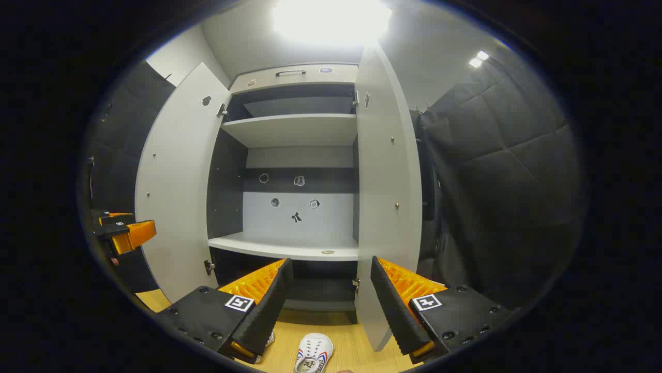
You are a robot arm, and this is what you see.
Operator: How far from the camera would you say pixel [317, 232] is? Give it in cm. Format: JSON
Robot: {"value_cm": 66.5}
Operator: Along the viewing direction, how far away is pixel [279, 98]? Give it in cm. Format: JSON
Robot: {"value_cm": 50.9}
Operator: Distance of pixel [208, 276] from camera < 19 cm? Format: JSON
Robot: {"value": false}
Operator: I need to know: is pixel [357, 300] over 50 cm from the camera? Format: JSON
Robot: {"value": false}
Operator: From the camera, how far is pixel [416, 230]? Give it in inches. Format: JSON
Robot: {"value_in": 5.9}
